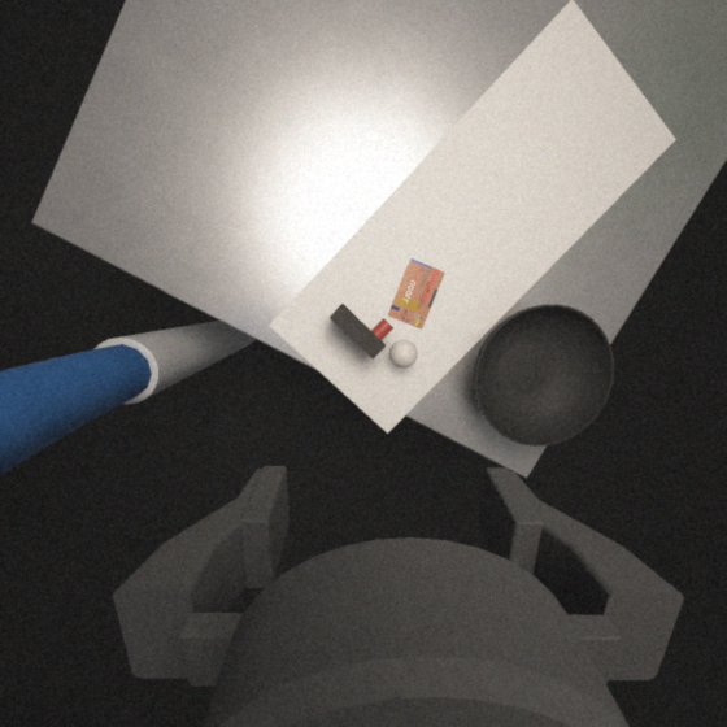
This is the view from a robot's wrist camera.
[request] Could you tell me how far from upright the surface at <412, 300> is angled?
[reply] 90°
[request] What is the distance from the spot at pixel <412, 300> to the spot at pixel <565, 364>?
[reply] 24.8 cm
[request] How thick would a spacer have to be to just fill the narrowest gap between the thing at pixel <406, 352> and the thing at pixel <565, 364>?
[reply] 7.7 cm
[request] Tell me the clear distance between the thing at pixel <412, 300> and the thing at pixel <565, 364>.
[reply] 8.5 cm
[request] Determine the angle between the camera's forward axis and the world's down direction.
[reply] 11°
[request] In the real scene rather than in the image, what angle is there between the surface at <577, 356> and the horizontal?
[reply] 43°
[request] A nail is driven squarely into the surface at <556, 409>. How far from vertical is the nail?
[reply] 44°
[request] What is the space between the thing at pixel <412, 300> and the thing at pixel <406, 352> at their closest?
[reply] 2.5 cm
